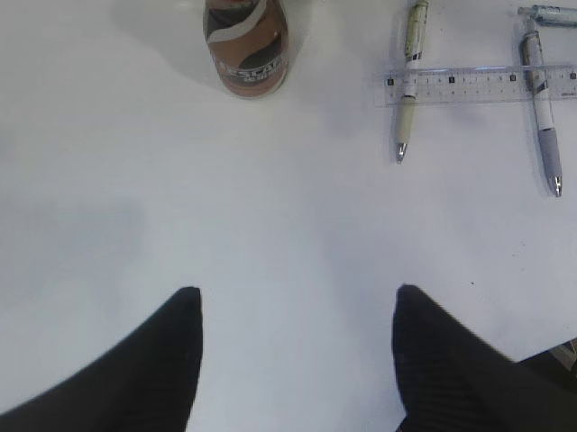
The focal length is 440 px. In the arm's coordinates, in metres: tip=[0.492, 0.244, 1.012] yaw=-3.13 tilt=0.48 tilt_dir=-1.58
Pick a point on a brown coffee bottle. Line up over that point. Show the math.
Brown coffee bottle: pixel (245, 31)
Where the gripper would land: (290, 273)
Error right in the image ~ -0.028 m
Error up in the image ~ 0.147 m
Image right, in the arm's axes = (cos(yaw), sin(yaw)) = (cos(-3.13), sin(-3.13)) = (-1.000, -0.012)
Image up, in the arm's axes = (-sin(yaw), cos(yaw)) = (0.012, -1.000)
Move = error right * image right + error up * image up = -0.028 * (-1.000, -0.012) + 0.147 * (0.012, -1.000) = (0.030, -0.147) m
Goal = tip + move = (0.492, 0.244) + (0.030, -0.147) = (0.522, 0.097) m
Distance to move = sqrt(0.030**2 + (-0.147)**2) = 0.150 m
Already lined up (within 0.02 m)? 0.150 >= 0.02, so no
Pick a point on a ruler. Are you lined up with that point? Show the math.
Ruler: pixel (489, 85)
Where the gripper would land: (290, 273)
Error right in the image ~ 0.164 m
Error up in the image ~ 0.156 m
Image right, in the arm's axes = (cos(yaw), sin(yaw)) = (cos(-3.13), sin(-3.13)) = (-1.000, -0.012)
Image up, in the arm's axes = (-sin(yaw), cos(yaw)) = (0.012, -1.000)
Move = error right * image right + error up * image up = 0.164 * (-1.000, -0.012) + 0.156 * (0.012, -1.000) = (-0.162, -0.158) m
Goal = tip + move = (0.492, 0.244) + (-0.162, -0.158) = (0.330, 0.086) m
Distance to move = sqrt((-0.162)**2 + (-0.158)**2) = 0.226 m
Lined up (within 0.02 m)? 0.226 >= 0.02, so no
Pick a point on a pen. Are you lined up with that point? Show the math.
Pen: pixel (417, 17)
Where the gripper would land: (290, 273)
Error right in the image ~ 0.104 m
Error up in the image ~ 0.212 m
Image right, in the arm's axes = (cos(yaw), sin(yaw)) = (cos(-3.13), sin(-3.13)) = (-1.000, -0.012)
Image up, in the arm's axes = (-sin(yaw), cos(yaw)) = (0.012, -1.000)
Move = error right * image right + error up * image up = 0.104 * (-1.000, -0.012) + 0.212 * (0.012, -1.000) = (-0.101, -0.213) m
Goal = tip + move = (0.492, 0.244) + (-0.101, -0.213) = (0.391, 0.031) m
Distance to move = sqrt((-0.101)**2 + (-0.213)**2) = 0.236 m
Lined up (within 0.02 m)? 0.236 >= 0.02, so no
